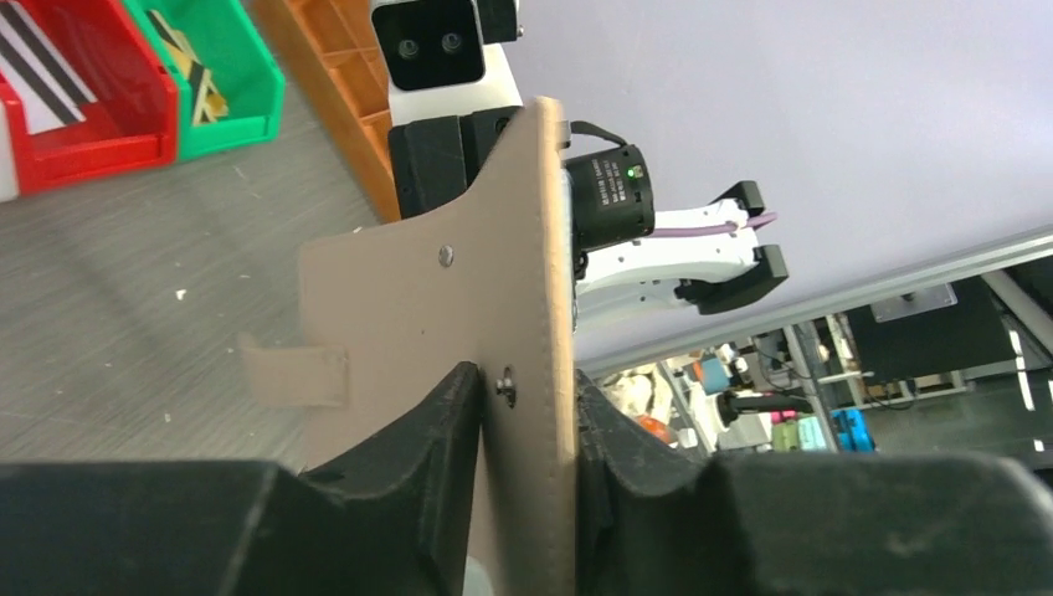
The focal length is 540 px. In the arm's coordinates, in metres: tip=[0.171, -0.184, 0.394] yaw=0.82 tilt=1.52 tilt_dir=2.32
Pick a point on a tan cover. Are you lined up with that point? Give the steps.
Tan cover: at (419, 316)
Spot straight below the gripper: (19, 537)
Gap right in the picture: about -0.011 m, ignoring height (the point only appears right of the landing spot because of the viewpoint)
Gap up in the picture: about 0.023 m
Picture right, in the arm's axes = (cos(yaw), sin(yaw)) = (cos(0.82), sin(0.82)) = (0.682, 0.731)
Picture up, in the arm's axes = (-sin(yaw), cos(yaw)) = (-0.731, 0.682)
Move = gap right * picture right + gap up * picture up = -0.011 * (0.682, 0.731) + 0.023 * (-0.731, 0.682) = (-0.024, 0.008) m
Target = tip + move = (0.171, -0.184) + (-0.024, 0.008) = (0.147, -0.176) m
Distance to move = sqrt((-0.024)^2 + 0.008^2) = 0.025 m
Lined up (within 0.02 m)? 0.025 >= 0.02, so no
